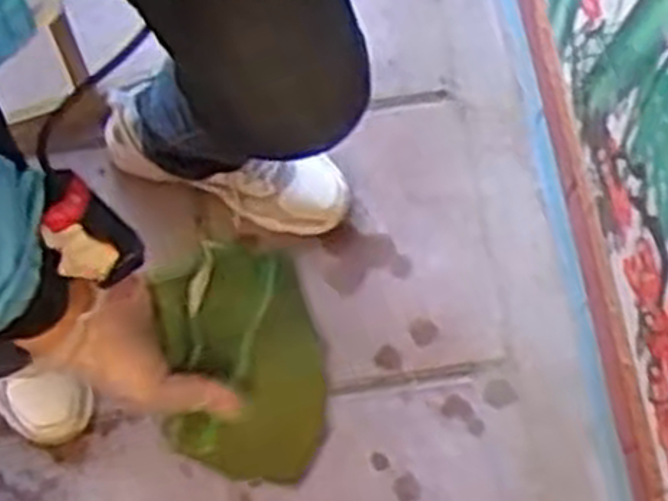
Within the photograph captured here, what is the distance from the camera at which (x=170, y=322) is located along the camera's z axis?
2.299 ft

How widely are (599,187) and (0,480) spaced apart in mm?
637

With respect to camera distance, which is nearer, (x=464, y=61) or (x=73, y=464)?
(x=73, y=464)

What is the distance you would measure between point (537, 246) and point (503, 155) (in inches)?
4.15

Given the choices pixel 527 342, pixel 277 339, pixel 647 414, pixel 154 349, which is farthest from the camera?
pixel 527 342

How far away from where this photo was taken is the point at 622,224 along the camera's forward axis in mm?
923

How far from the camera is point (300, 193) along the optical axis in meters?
1.153

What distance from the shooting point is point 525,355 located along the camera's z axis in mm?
1168

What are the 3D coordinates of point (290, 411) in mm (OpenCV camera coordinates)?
(-29, 107, 750)

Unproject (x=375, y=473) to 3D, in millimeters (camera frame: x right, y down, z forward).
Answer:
(41, 218, 1108)

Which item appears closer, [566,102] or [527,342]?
[566,102]

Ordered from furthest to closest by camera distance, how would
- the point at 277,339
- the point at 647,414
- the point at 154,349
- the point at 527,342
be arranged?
the point at 527,342 → the point at 647,414 → the point at 277,339 → the point at 154,349

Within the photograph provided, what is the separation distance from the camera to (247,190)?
115.4 centimetres

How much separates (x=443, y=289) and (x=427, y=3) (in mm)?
353

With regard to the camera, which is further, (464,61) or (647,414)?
(464,61)

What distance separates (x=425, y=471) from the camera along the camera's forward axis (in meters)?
1.113

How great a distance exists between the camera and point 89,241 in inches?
24.59

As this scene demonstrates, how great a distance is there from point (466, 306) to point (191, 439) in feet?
1.731

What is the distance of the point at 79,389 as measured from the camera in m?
1.108

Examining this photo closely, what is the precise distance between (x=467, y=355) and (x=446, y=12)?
1.331 ft

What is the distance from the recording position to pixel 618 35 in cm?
85.4

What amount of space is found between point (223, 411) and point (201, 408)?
17mm

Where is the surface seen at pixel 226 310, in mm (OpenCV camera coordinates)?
(-69, 39, 719)
